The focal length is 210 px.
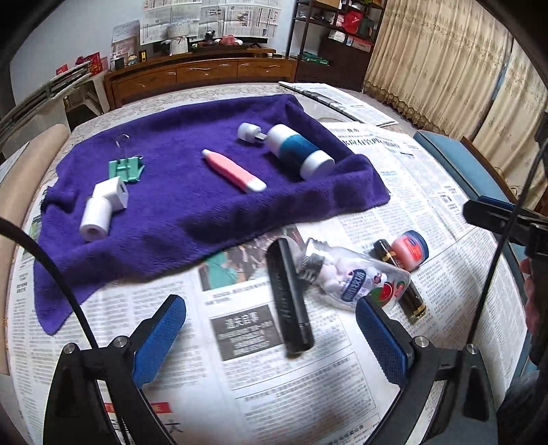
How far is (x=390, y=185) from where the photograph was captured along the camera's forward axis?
245 millimetres

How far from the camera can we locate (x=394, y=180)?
255mm

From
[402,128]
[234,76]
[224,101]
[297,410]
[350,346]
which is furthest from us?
[234,76]

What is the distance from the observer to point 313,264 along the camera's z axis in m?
0.14

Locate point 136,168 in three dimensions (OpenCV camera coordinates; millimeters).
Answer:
(-144, -75, 184)

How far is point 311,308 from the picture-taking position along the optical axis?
145mm

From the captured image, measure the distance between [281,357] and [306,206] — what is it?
0.388ft

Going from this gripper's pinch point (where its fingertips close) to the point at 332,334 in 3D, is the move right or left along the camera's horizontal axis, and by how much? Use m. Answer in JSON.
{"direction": "right", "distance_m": 0.045}

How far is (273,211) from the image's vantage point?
15.8 cm

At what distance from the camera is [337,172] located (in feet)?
0.67

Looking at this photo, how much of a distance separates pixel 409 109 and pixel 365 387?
2.70 m

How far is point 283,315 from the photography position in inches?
5.16

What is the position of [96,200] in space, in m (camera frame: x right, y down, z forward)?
(-0.157, -0.034, 0.139)

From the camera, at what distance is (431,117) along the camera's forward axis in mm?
1464

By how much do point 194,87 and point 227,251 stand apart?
80.06 inches

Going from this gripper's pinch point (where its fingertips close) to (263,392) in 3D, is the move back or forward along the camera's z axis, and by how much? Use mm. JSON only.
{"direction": "back", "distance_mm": 22}

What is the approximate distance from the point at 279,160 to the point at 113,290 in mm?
212

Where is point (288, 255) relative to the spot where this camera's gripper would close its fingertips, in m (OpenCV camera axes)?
(0.013, -0.023, 0.014)

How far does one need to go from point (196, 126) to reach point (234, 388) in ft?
1.01

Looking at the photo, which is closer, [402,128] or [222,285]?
[222,285]

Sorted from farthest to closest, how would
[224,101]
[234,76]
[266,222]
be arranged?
1. [234,76]
2. [224,101]
3. [266,222]

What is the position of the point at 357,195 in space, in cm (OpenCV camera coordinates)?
(8.3, -4.1, 18.9)

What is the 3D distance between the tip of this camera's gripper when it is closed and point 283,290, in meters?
0.009

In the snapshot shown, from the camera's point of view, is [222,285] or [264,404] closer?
[264,404]

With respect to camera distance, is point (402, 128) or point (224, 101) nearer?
point (224, 101)

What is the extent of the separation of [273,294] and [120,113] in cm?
48.5

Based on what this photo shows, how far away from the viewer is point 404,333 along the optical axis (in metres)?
0.07
